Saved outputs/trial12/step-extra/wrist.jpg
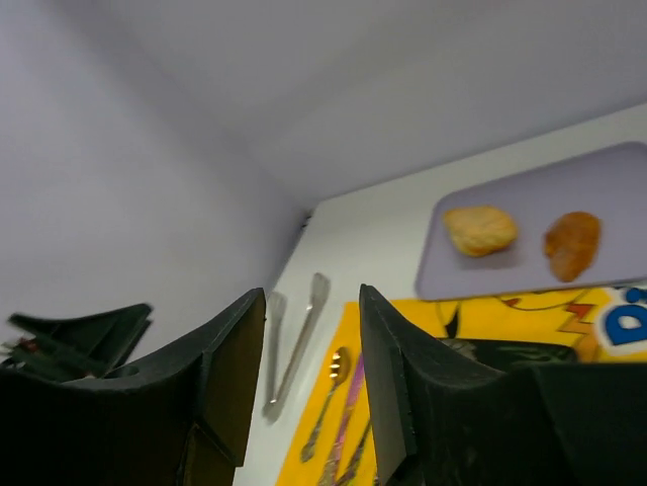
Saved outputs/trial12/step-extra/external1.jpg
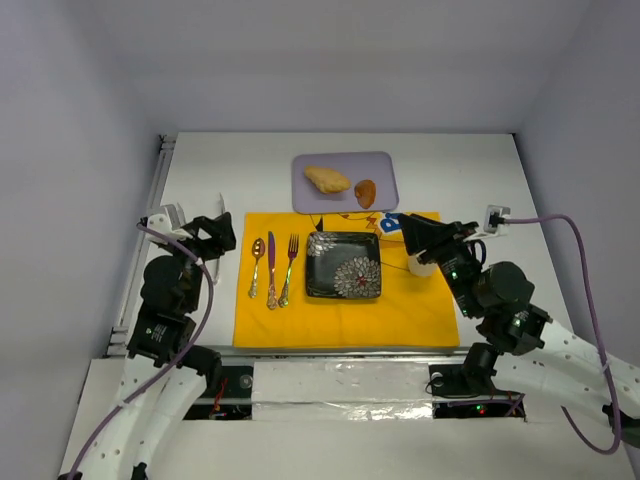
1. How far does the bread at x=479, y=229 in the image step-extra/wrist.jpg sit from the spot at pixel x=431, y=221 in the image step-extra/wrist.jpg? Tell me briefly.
The distance is about 17.0 cm.
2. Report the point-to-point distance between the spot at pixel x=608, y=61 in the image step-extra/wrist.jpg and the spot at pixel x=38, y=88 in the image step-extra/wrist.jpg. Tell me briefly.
Approximately 91.5 cm.
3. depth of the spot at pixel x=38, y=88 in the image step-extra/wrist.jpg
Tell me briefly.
Roughly 70.5 cm from the viewpoint.
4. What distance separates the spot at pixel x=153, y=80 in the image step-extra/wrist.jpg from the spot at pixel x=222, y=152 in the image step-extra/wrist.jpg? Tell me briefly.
I'd say 20.8 cm.
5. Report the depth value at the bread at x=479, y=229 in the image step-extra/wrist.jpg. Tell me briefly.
52.7 cm or so.
